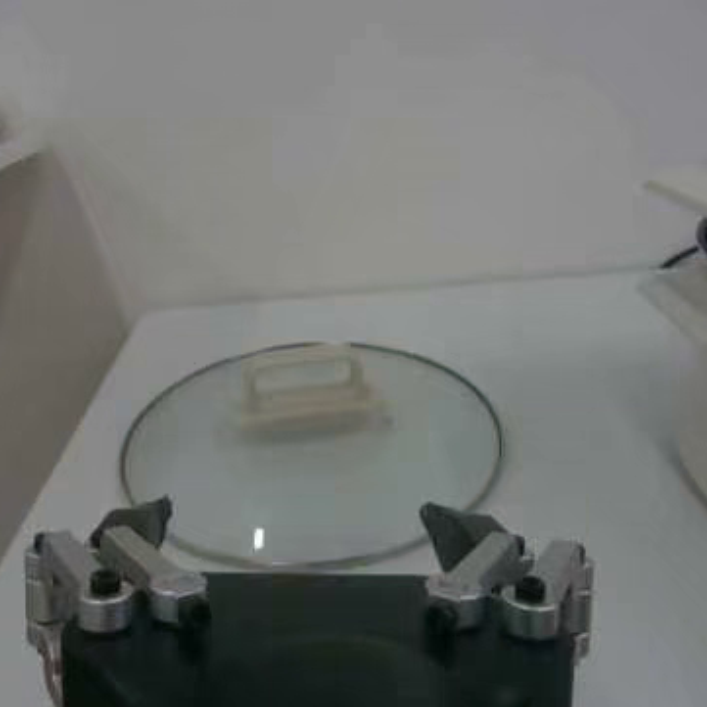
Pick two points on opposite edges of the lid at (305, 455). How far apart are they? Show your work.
Physical span ≈ 27.5 cm
Endpoints: (122, 455), (500, 455)
Apparent span = 500 − 122 = 378 px
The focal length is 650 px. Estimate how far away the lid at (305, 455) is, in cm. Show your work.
Depth = focal length × physical span / apparent span = 650 × 27.5 / 378 = 47.3 cm
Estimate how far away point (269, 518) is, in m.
0.41
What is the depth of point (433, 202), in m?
0.68
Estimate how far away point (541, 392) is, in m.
0.51
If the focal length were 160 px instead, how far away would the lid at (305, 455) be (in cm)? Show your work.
Depth = focal length × physical span / apparent span = 160 × 27.5 / 378 = 11.6 cm
